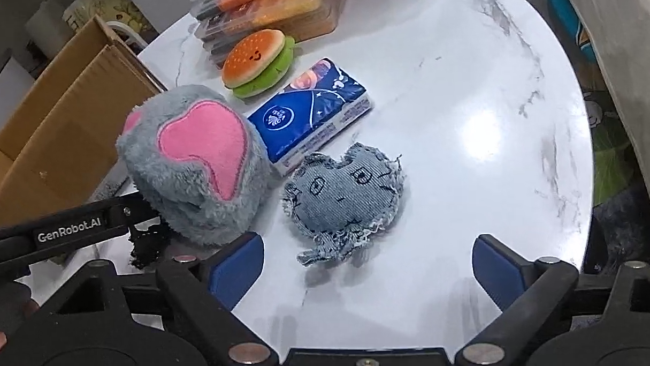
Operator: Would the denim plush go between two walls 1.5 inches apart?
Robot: No
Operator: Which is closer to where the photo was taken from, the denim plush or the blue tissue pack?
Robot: The denim plush
